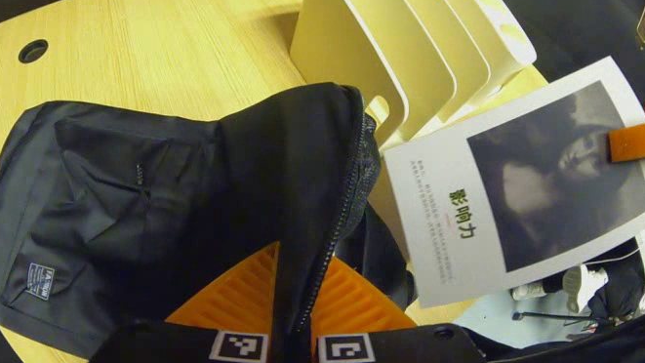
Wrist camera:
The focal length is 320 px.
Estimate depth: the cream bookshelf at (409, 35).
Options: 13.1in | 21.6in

13.1in

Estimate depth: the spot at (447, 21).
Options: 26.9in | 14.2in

14.2in

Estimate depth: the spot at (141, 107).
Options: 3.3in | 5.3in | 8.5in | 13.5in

13.5in

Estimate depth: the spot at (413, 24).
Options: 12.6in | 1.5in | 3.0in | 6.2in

12.6in

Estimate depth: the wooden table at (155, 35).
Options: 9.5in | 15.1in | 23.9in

15.1in

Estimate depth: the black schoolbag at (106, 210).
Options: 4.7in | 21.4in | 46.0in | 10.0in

10.0in

